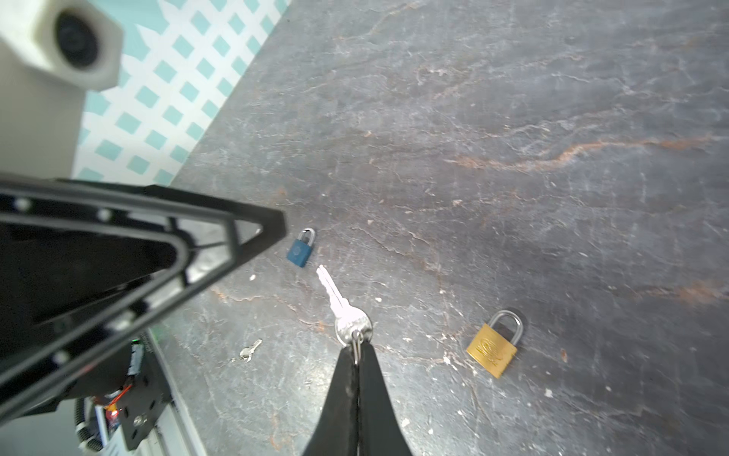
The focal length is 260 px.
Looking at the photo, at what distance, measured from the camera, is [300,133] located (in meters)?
0.384

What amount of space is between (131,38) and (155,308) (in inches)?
24.74

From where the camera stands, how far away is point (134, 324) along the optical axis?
0.069m

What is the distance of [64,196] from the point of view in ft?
0.211

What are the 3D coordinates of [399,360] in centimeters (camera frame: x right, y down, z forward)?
(3.4, 11.2, 21.4)

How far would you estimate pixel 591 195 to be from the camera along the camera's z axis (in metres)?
0.195

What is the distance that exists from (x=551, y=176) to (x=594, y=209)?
0.037 m

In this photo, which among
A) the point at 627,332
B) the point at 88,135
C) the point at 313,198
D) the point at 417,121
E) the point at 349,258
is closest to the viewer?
the point at 627,332

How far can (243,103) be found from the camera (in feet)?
1.634

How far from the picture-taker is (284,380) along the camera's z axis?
252 mm

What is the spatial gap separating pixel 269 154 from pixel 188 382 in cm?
30.2

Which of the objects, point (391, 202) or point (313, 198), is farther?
point (313, 198)

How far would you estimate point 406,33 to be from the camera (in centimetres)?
35.7

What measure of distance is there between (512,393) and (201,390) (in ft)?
1.046

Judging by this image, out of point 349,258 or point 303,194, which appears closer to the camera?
point 349,258

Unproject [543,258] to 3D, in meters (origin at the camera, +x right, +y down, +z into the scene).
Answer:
(0.141, 0.029, 0.195)

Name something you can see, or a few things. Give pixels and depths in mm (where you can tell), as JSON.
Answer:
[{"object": "silver key", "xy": [342, 303]}, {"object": "small blue padlock", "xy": [300, 249], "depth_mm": 291}, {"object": "brass padlock", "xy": [492, 348], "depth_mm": 180}]

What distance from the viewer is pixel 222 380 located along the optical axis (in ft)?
0.941
